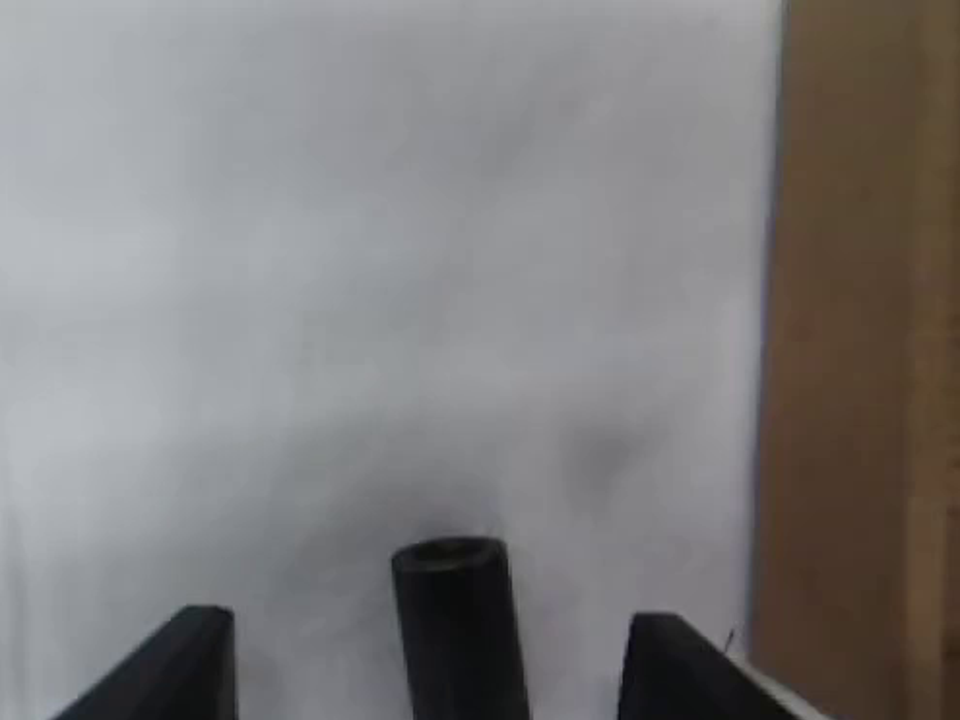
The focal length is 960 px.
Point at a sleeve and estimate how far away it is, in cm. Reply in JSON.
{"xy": [462, 662], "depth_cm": 14.7}
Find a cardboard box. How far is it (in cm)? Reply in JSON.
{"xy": [856, 389], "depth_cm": 13.5}
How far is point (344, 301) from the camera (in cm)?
15.7
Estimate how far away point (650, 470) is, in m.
0.17
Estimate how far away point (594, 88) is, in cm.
16.2
